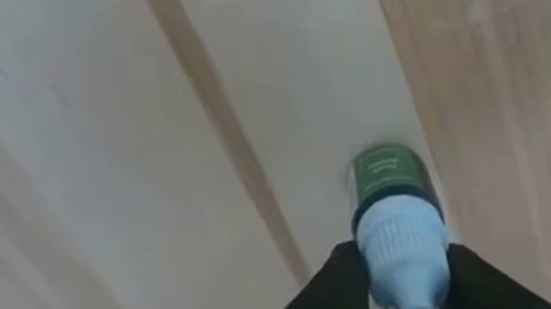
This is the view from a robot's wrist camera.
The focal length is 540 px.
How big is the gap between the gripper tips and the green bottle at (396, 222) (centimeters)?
1.1cm
